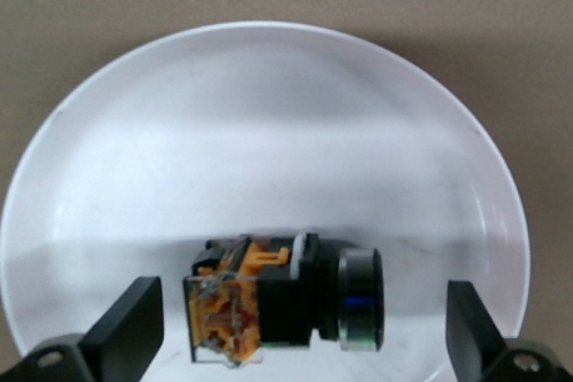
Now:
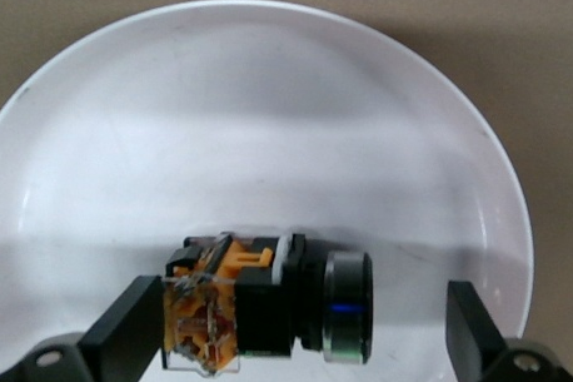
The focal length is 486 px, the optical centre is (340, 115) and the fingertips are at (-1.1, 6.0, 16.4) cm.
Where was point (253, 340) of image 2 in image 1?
[274, 332]
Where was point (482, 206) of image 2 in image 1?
[480, 199]
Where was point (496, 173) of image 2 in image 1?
[490, 168]
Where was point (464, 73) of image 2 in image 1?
[456, 77]
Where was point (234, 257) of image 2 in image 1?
[254, 256]
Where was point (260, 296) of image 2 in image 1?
[279, 291]
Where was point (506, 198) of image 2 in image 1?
[501, 192]
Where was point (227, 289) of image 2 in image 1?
[249, 286]
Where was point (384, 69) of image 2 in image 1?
[382, 78]
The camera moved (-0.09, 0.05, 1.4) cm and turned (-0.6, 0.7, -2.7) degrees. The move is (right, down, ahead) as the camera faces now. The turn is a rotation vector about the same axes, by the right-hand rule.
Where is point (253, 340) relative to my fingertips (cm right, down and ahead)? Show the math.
Match in image 1: (274, 332)
Lens distortion: small
Corrected for the turn = (274, 332) rotated by (0.6, -0.7, 2.7) degrees = (258, 323)
Disparity in y = 323 - 340 = -17 px
Pixels from centre = 323 - 115 = 208 px
Depth = (focal length * move down - pixels from centre * move ahead) / disparity = (486 * 0.05 - 208 * 1.4) / (-17) = (24.3 - 291.2) / (-17) = -266.9 / (-17) = 15.7 cm
Right of the camera = (x - centre x) * depth / focal length = (253 - 340) * 15.7 / 486 = -2.8 cm
Down from the camera = (y - centre y) * depth / focal length = (340 - 115) * 15.7 / 486 = 7.3 cm
From the fingertips = (right, down, depth) - fingertips = (-2.8, 7.3, 15.7) - (-1.1, 6.0, 16.4) = (-1.7, 1.3, -0.7) cm
Would the fingertips close on that exact spot? maybe
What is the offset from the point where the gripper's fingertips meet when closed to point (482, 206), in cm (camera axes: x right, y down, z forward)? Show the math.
Match in image 1: (480, 199)
Lens distortion: small
Corrected for the turn = (480, 199) rotated by (0.6, -0.7, 2.7) degrees = (469, 200)
Disparity in x = 469 - 482 = -13 px
Pixels from centre = 469 - 340 = 129 px
Depth = (focal length * move right - pixels from centre * move ahead) / disparity = (486 * (-0.09) - 129 * 1.4) / (-13) = (-43.74 - 180.6) / (-13) = -224.34 / (-13) = 17.3 cm
Right of the camera = (x - centre x) * depth / focal length = (482 - 340) * 17.3 / 486 = 5.1 cm
Down from the camera = (y - centre y) * depth / focal length = (206 - 115) * 17.3 / 486 = 3.2 cm
From the fingertips = (right, down, depth) - fingertips = (5.1, 3.2, 17.3) - (-1.1, 6.0, 16.4) = (6.2, -2.8, 0.9) cm
Would the fingertips close on that exact spot? no
